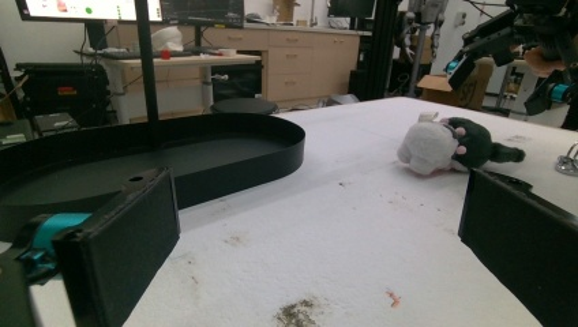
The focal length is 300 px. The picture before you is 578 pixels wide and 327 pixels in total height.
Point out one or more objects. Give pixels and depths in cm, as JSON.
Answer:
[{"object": "plush toy", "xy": [446, 145], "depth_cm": 29.5}, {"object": "black oval tray", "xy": [225, 153], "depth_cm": 35.2}]

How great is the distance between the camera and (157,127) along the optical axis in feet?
1.12

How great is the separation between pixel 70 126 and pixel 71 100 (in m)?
1.12

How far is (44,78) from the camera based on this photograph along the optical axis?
2.10 m

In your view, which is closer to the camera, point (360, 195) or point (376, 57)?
point (360, 195)

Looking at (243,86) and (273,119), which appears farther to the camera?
(243,86)

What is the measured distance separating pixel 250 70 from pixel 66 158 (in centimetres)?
275.7

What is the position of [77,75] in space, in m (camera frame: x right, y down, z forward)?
(-1.596, -0.659, 2.206)

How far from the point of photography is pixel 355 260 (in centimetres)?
19.5

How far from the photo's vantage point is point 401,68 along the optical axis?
3.59 meters

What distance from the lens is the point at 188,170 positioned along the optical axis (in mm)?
305

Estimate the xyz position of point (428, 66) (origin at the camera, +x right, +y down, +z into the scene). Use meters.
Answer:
(1.674, -1.164, 3.529)

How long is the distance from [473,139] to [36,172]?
432mm

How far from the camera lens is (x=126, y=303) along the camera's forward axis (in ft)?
0.21

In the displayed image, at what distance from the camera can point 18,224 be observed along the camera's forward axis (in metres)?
0.19

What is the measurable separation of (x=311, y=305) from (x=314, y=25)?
3.44 m

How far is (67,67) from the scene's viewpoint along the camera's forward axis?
2.16 metres

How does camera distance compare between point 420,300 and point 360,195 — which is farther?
point 360,195
